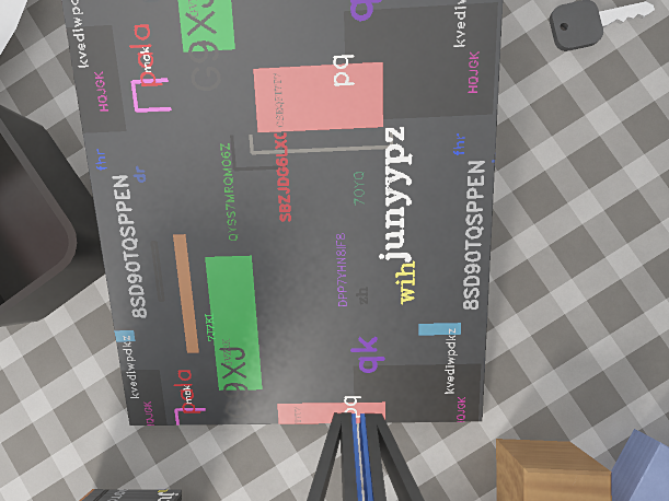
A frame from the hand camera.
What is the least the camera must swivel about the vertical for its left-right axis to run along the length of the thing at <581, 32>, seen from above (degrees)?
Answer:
Approximately 11°
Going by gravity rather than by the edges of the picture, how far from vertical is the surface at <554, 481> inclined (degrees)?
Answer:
Approximately 90°
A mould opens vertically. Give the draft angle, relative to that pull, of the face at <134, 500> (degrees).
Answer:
Approximately 0°
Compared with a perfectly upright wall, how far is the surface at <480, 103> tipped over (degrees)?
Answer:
Approximately 73°
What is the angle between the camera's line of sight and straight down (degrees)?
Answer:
Approximately 3°
